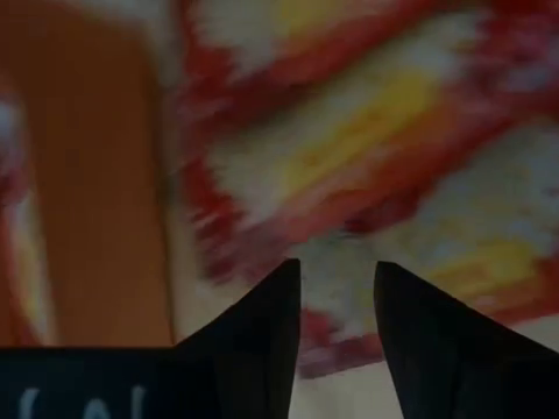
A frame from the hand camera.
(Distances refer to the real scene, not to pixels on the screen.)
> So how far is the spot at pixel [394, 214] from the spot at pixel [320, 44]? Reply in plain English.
Best guess: 7.1 cm.
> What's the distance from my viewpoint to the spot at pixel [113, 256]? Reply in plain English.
I'd estimate 19.0 cm.
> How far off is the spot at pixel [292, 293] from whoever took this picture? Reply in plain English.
Roughly 8.3 cm from the viewpoint.
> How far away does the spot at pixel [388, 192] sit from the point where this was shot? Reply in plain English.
That's 14.3 cm.
